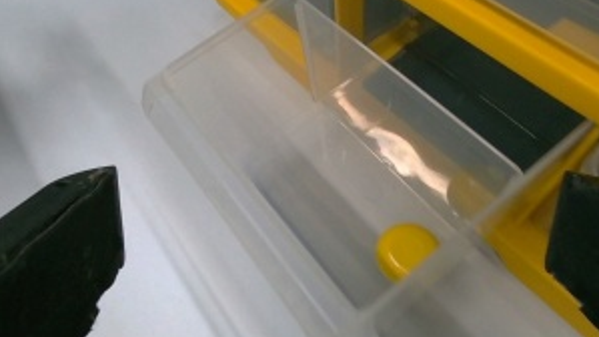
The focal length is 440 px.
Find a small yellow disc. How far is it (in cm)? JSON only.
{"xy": [407, 243], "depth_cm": 19.7}
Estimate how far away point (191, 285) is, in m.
0.232
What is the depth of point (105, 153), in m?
0.285
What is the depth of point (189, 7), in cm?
34.5
